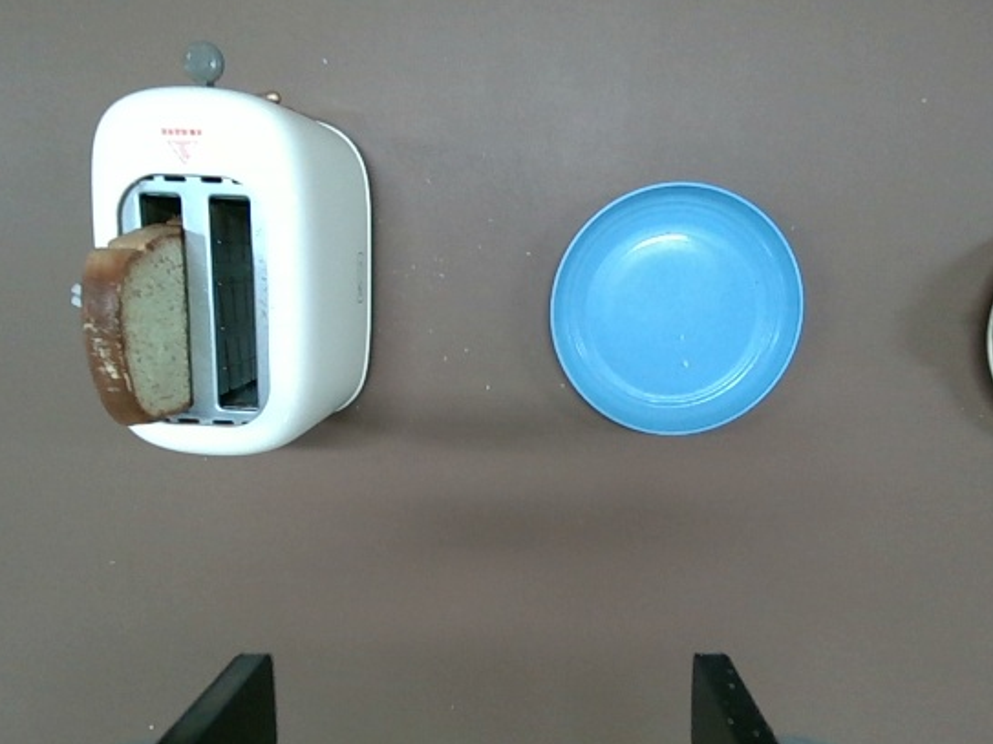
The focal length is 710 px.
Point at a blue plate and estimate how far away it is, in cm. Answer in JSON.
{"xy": [677, 306], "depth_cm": 57.4}
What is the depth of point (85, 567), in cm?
64.5
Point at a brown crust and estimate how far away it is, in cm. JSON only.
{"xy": [108, 265], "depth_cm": 36.0}
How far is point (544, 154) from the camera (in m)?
0.558
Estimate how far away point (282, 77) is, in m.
0.550
